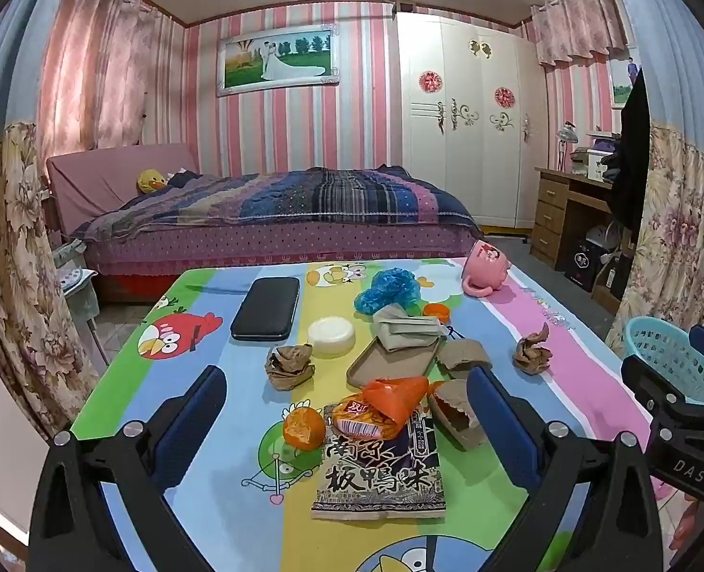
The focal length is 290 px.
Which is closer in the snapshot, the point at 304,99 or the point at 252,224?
the point at 252,224

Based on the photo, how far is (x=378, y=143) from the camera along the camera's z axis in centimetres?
282.9

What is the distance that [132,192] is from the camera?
1.72 metres

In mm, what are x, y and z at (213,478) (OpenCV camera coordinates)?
(-114, 160, 185)

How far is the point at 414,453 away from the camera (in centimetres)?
19.9

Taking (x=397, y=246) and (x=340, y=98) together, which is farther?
(x=340, y=98)

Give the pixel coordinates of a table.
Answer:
(230, 529)

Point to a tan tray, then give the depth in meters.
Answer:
(392, 364), 0.320 meters

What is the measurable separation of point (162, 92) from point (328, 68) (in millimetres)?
1755

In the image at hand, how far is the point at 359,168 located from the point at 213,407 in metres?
3.12

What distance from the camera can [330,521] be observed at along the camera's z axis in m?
0.16

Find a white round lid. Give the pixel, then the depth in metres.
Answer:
(331, 333), 0.351 metres

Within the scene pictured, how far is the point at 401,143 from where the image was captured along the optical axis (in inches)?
90.29

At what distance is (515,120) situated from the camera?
2.16 metres

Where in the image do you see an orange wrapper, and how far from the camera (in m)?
(382, 406), 0.216 m

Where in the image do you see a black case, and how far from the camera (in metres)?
(266, 313), 0.395 metres

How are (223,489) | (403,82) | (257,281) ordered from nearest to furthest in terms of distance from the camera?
(223,489), (257,281), (403,82)

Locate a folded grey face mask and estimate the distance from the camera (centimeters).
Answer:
(403,330), 34.6 centimeters

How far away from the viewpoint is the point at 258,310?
15.85 inches

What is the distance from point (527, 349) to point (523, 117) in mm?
2906

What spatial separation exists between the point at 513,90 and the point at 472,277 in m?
2.78

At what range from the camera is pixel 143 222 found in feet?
3.80

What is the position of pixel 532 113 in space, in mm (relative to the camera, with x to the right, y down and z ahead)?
(1787, -1685, 2123)
